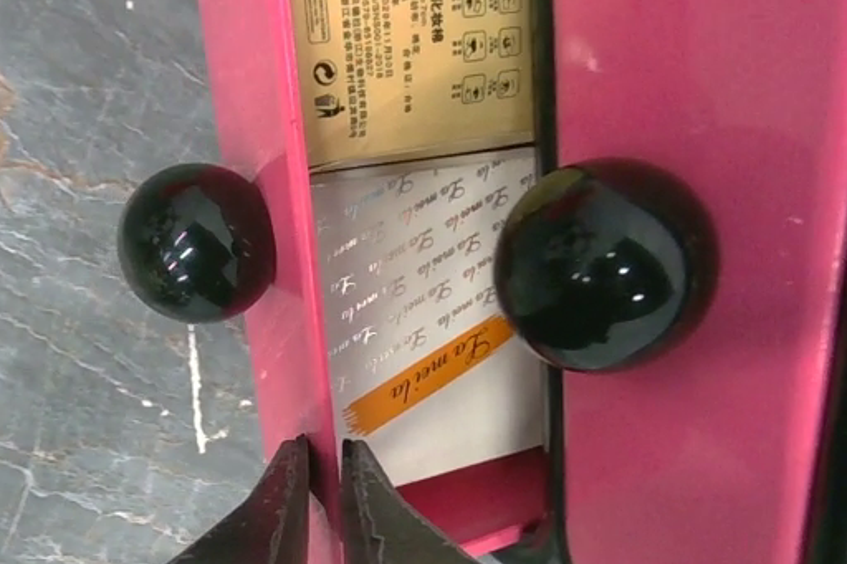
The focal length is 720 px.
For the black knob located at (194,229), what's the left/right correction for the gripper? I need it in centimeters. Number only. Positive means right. -2.4
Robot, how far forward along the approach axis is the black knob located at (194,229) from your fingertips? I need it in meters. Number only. 0.021
